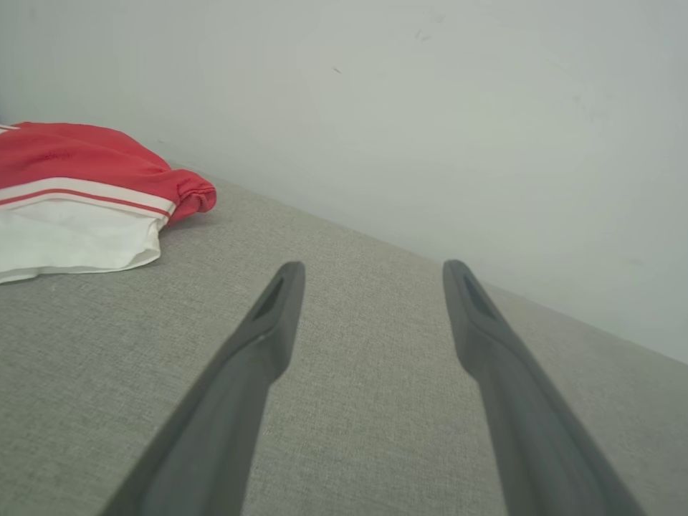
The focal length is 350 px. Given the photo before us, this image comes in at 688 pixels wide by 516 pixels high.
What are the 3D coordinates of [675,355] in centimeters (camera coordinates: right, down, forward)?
(75.0, 22.4, 69.6)

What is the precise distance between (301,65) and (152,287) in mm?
433

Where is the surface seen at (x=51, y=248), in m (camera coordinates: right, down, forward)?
(-0.214, -0.007, 0.276)

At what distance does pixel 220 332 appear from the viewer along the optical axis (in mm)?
274

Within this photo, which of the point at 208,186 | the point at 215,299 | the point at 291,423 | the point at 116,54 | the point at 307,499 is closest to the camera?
the point at 307,499

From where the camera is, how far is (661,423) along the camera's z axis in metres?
0.333

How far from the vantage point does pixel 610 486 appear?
45 mm

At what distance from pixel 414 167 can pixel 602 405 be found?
0.439m

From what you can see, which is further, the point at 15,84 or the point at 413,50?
the point at 15,84

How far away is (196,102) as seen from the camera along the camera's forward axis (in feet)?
2.054

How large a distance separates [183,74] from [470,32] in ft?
1.543

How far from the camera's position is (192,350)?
0.256 metres

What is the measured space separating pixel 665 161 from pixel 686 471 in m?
0.480

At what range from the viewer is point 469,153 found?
0.572 m

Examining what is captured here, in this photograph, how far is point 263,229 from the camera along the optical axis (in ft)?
1.346

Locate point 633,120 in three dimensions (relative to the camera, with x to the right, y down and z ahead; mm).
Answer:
(461, -221, 492)

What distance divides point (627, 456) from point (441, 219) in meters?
0.445

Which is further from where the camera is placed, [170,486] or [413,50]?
[413,50]

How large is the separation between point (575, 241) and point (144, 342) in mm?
681

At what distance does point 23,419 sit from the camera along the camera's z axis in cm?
19.9

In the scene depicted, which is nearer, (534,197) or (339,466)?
(339,466)

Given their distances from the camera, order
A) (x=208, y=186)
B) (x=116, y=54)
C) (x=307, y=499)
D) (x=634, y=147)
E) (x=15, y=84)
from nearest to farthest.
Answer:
1. (x=307, y=499)
2. (x=208, y=186)
3. (x=634, y=147)
4. (x=116, y=54)
5. (x=15, y=84)

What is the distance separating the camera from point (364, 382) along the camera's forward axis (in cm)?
27.2
